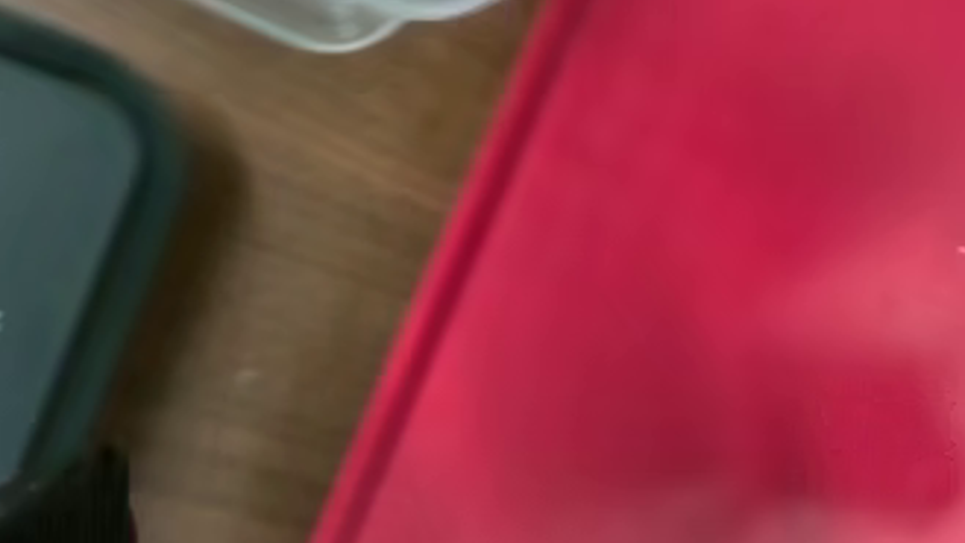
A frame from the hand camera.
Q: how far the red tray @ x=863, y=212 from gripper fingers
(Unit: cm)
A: 23.2 centimetres
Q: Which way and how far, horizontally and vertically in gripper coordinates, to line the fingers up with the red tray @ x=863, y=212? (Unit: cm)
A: 8.6 centimetres right / 8.1 centimetres down
